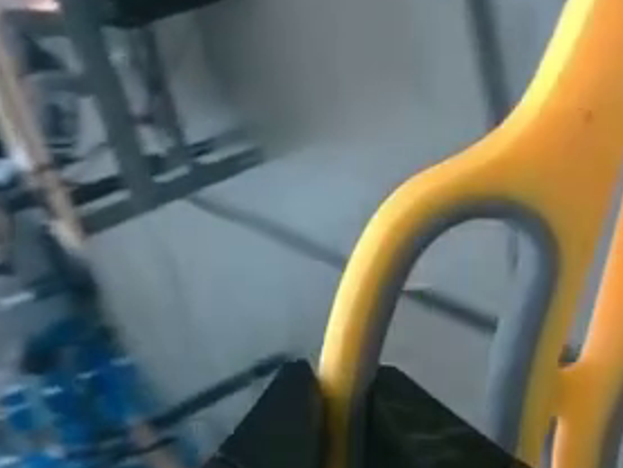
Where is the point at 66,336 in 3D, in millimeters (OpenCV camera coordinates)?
(-1802, 750, 5224)

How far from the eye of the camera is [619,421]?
0.334 feet

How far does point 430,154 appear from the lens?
1.948m

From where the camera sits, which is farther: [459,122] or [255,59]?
[255,59]

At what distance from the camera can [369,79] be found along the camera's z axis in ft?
6.747

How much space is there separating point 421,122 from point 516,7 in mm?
466

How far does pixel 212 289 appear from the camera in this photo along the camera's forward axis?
162.23 inches

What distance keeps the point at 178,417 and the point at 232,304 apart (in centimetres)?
76.0

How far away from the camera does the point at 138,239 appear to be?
5059 millimetres

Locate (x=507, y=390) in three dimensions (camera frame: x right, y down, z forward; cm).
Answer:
(2.6, 2.1, 9.9)

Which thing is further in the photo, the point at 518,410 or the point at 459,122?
the point at 459,122

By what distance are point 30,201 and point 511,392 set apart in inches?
114.99

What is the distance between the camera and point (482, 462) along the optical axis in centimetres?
7.4

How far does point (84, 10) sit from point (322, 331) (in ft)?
5.010

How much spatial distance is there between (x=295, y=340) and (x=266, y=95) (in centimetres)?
119.8

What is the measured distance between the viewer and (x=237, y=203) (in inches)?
129.53

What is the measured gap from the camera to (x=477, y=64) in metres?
1.666

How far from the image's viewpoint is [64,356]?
5227 millimetres

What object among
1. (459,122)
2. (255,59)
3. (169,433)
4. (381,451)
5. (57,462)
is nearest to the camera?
(381,451)

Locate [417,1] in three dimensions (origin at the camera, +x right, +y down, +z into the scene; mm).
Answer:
(247, -550, 1766)

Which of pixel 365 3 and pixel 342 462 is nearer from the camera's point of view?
pixel 342 462

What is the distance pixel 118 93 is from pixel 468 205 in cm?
257.1

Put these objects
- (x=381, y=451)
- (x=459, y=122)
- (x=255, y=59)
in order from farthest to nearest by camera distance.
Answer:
(x=255, y=59)
(x=459, y=122)
(x=381, y=451)
